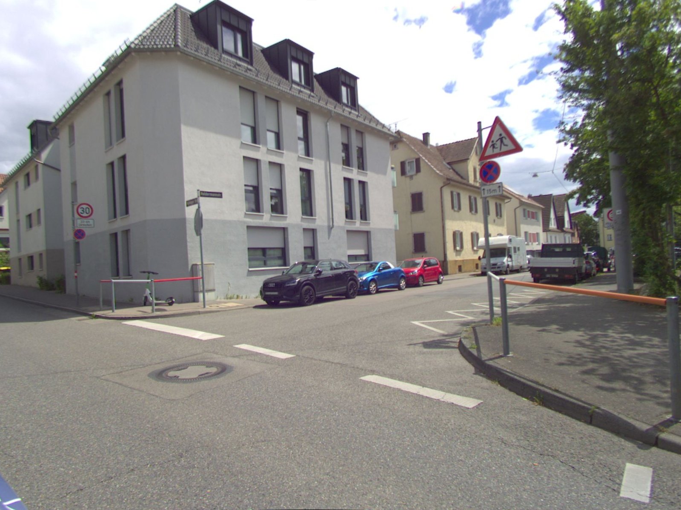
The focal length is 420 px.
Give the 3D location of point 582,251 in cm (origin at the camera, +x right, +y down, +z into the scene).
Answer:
(1223, -18, 2239)

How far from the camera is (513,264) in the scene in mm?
33739

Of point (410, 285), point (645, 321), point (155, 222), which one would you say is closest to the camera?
point (645, 321)

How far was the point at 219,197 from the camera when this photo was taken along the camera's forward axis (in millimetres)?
13918

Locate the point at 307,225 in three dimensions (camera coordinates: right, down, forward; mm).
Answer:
(-1607, -1380, 20196)

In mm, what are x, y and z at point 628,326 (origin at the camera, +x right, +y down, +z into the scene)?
(4508, 1094, 6978)

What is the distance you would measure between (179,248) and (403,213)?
78.9ft

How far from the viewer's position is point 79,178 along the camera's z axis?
1913 centimetres

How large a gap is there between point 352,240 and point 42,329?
15.7 metres

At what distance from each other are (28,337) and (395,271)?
1385 cm

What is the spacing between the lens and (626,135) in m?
9.08

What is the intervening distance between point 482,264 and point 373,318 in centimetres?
2520

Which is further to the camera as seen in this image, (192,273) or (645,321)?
(192,273)

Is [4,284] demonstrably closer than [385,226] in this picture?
No

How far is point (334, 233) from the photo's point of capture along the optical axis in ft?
72.1

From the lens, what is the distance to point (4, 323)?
12.5 metres

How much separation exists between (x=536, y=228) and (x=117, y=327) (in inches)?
2291

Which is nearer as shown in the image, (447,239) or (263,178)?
(263,178)

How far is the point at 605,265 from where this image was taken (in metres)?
33.0

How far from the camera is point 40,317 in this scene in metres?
13.9

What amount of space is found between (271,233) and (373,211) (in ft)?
28.0

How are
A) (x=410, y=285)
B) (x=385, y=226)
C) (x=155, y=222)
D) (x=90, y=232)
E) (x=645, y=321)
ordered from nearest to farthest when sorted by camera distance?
1. (x=645, y=321)
2. (x=155, y=222)
3. (x=90, y=232)
4. (x=410, y=285)
5. (x=385, y=226)

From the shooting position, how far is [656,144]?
28.6 ft
